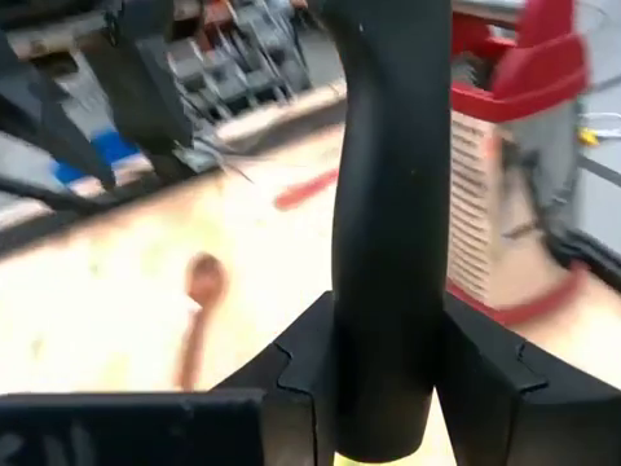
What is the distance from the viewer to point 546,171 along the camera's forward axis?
278mm

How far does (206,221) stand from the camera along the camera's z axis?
0.617 m

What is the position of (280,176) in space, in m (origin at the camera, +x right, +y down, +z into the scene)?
(-0.047, -0.089, 0.669)

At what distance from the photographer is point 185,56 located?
2.126m

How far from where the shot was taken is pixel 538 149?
10.49 inches

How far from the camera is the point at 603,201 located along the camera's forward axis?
1606mm

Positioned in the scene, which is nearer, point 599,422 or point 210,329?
point 599,422

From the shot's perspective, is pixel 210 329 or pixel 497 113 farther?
pixel 210 329

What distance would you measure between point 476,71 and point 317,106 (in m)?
0.511

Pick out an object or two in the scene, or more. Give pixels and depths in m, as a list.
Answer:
- black-handled knife (392, 194): 0.076 m

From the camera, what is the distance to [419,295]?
81 mm

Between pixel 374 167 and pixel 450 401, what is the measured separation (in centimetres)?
4.9

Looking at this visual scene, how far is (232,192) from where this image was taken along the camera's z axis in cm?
66.8

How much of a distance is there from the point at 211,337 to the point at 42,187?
0.427m

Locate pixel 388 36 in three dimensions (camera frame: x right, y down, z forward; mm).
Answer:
(13, -33, 69)

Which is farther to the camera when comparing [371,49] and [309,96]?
[309,96]

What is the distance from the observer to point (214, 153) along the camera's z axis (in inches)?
29.50
